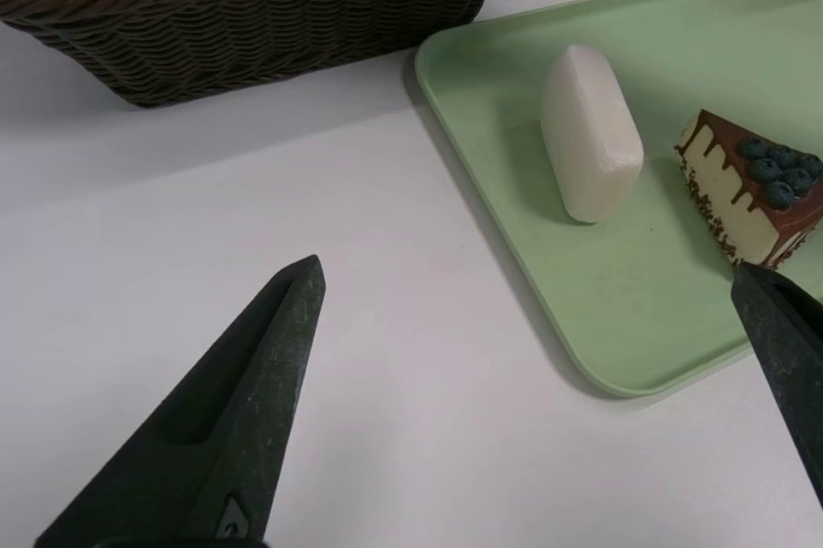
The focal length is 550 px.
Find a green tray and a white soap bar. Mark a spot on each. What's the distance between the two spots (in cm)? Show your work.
Green tray: pixel (778, 53), depth ≈ 41.3 cm
White soap bar: pixel (589, 128), depth ≈ 28.2 cm
Offset in the image plane ≈ 19.6 cm
Depth offset = 41.3 − 28.2 = 13.1 cm
Straight-line distance = √(offset in the image plane² + depth offset²) = √(19.6² + 13.1²) = 23.6 cm
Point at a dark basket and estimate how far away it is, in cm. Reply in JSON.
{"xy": [178, 40], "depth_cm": 27.8}
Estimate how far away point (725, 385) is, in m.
0.29
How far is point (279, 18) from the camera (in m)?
0.29
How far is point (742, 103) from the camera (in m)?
0.39
